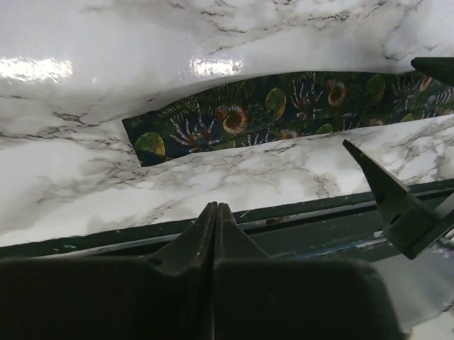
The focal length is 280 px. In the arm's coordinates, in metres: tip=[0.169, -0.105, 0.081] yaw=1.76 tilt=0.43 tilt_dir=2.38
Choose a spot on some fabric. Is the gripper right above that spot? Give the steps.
Fabric: pixel (267, 109)
Spot straight below the gripper: (189, 152)
Error right in the image ~ 0.058 m
Error up in the image ~ 0.025 m
Image right, in the arm's axes = (cos(yaw), sin(yaw)) = (cos(1.76), sin(1.76)) = (-0.188, 0.982)
Image up, in the arm's axes = (-sin(yaw), cos(yaw)) = (-0.982, -0.188)
Move = error right * image right + error up * image up = 0.058 * (-0.188, 0.982) + 0.025 * (-0.982, -0.188) = (-0.035, 0.052) m
Goal = tip + move = (0.169, -0.105) + (-0.035, 0.052) = (0.134, -0.053) m
Length of the move = sqrt((-0.035)**2 + 0.052**2) = 0.063 m
Lined up (within 0.02 m)? 0.063 >= 0.02, so no
